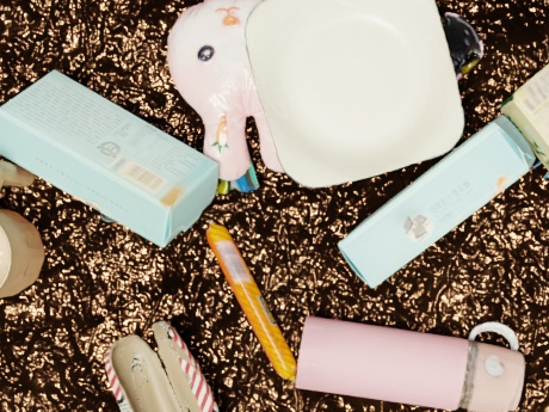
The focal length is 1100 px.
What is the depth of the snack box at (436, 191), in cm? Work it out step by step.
Edges: (352, 269), (523, 135)
True size ≈ 18.5 cm
Size in pixels = √((523 − 352)² + (269 − 135)²) = 217 px
Distance from the camera = focal length × true size ÷ size in pixels = 1100 × 18.5 ÷ 217 = 93.8 cm
